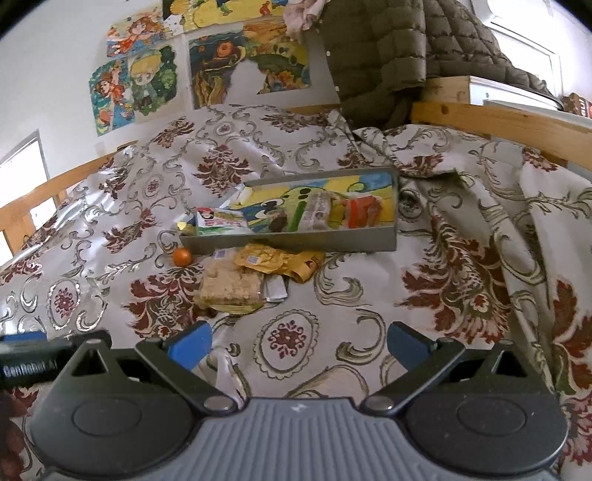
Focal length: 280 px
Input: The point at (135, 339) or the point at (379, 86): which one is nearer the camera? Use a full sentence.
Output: Between the point at (135, 339) and the point at (379, 86), the one more in the foreground is the point at (135, 339).
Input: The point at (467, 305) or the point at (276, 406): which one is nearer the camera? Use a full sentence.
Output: Between the point at (467, 305) and the point at (276, 406), the one more in the foreground is the point at (276, 406).
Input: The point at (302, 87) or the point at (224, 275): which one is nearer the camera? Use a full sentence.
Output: Between the point at (302, 87) and the point at (224, 275), the one more in the foreground is the point at (224, 275).
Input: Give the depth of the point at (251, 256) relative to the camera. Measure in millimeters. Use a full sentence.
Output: The point at (251, 256) is at a depth of 347 millimetres.
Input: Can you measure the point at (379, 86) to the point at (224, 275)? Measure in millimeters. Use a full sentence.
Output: The point at (379, 86) and the point at (224, 275) are 727 millimetres apart.
